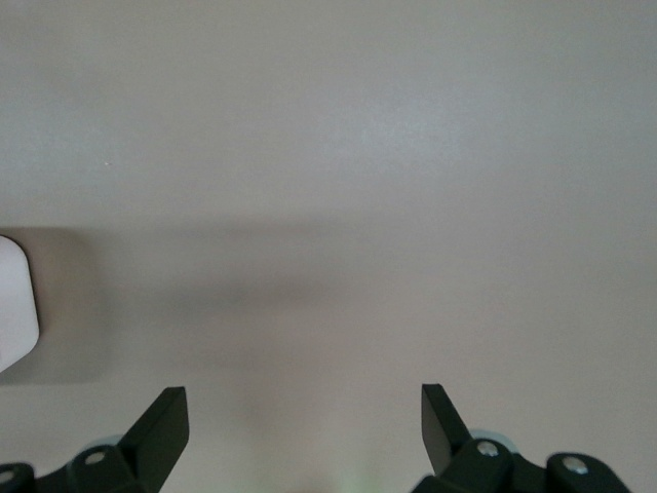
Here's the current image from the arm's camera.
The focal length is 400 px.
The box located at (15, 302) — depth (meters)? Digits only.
0.559
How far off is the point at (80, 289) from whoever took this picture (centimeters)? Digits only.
61.4
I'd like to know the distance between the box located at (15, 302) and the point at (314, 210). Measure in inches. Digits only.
17.5
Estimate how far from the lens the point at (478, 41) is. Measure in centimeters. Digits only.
53.5
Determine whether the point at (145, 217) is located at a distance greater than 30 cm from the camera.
Yes
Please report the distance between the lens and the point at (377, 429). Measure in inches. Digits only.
25.7
